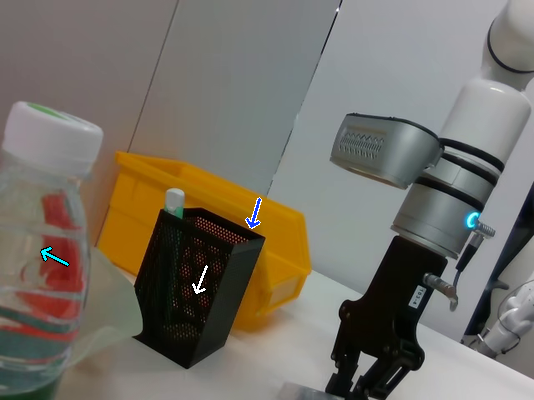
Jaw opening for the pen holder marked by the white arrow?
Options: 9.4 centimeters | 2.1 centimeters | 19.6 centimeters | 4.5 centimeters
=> 9.4 centimeters
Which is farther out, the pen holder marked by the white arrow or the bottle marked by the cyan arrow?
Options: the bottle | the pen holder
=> the pen holder
